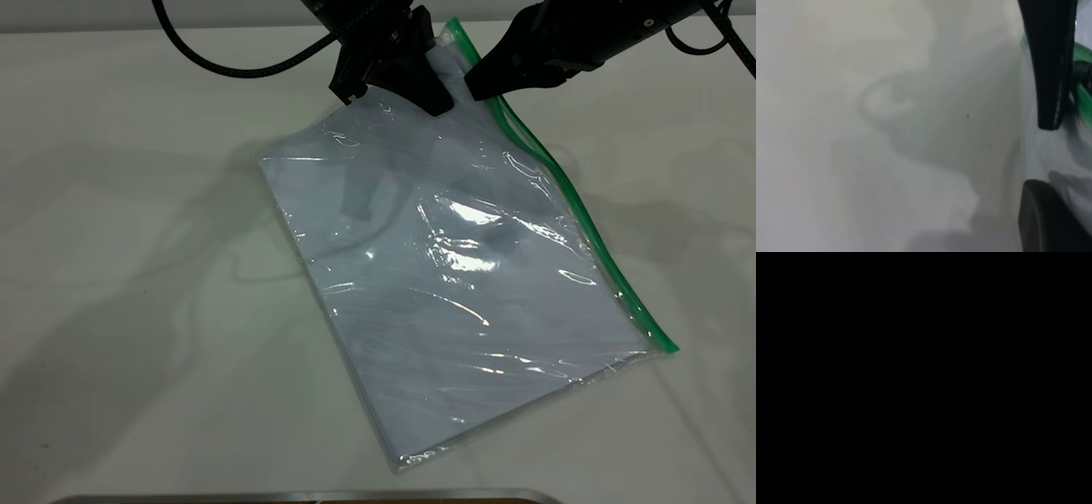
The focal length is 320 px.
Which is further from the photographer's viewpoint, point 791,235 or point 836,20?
point 836,20

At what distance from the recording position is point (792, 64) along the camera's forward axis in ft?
1.015

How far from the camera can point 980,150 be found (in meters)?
0.257

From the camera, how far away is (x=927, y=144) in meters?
0.264

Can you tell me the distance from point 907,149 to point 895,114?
35 mm

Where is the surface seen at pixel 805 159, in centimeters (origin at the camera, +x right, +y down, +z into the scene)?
(-10.2, 2.5, 26.9)

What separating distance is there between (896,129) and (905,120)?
1.0 cm

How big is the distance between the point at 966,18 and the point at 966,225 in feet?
0.635

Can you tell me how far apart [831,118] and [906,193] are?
95 millimetres

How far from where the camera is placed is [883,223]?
0.244 m

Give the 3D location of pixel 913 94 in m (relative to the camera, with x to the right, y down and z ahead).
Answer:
(-0.012, -0.031, 0.284)

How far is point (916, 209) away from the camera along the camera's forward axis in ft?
0.802

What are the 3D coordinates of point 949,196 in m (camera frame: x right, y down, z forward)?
(0.017, 0.051, 0.246)

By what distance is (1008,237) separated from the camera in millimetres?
231

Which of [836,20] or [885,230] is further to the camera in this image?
[836,20]

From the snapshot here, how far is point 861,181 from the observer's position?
0.845 ft

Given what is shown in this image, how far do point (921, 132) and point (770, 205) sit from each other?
13.2 centimetres

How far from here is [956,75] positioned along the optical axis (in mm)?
288

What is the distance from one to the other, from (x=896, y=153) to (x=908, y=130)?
0.022m

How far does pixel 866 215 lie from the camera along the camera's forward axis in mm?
247
